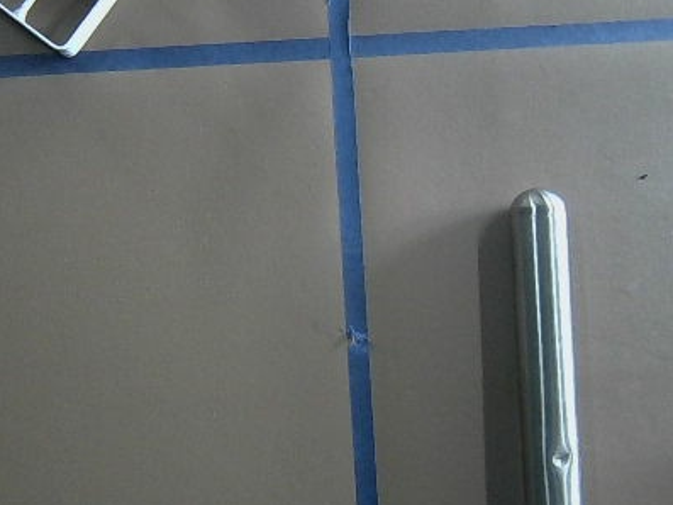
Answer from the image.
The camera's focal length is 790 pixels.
Question: Estimate depth: the spot at pixel (619, 332). Give it in cm. Format: JSON
Answer: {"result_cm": 37.3}

Question: depth from camera for the spot at pixel (56, 65)
Give it in cm. Format: JSON
Answer: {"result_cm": 35.4}

Question: Estimate depth: the spot at pixel (292, 75). Give it in cm. Format: JSON
Answer: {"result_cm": 36.2}

Question: How much distance separates the camera from the spot at pixel (133, 392) in cm? Format: JSON
Answer: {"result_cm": 35.6}

Question: how far away is the spot at pixel (295, 390) from the camera in this shot
Give it in cm. Format: JSON
Answer: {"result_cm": 36.1}

Question: Using depth, how far is the spot at pixel (295, 390) from the spot at pixel (238, 326) in cm? Format: JSON
Answer: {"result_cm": 4.0}

